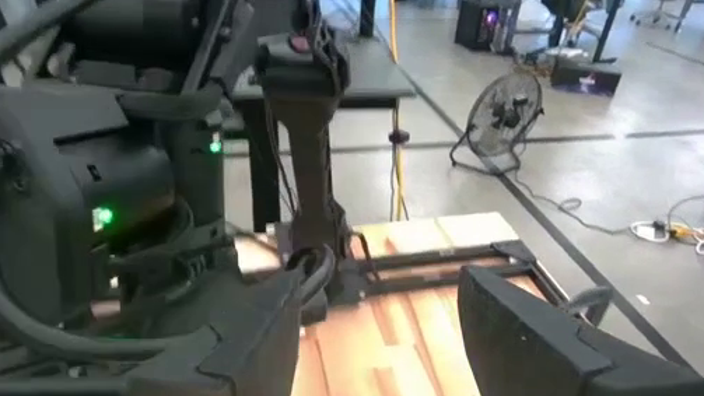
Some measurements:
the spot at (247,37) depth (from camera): 0.7 ft.
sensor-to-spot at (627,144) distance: 10.9 ft.
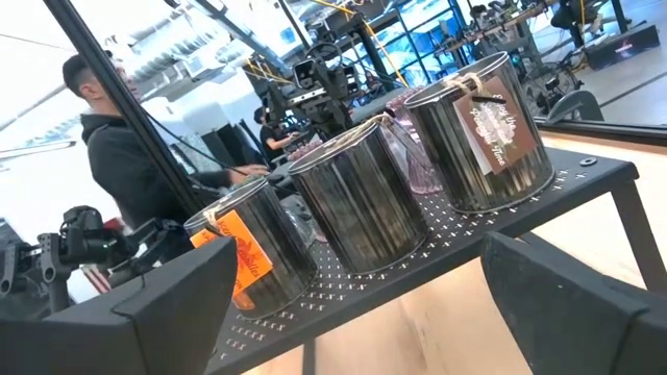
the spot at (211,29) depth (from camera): 12.1 ft.
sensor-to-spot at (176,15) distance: 11.7 ft.
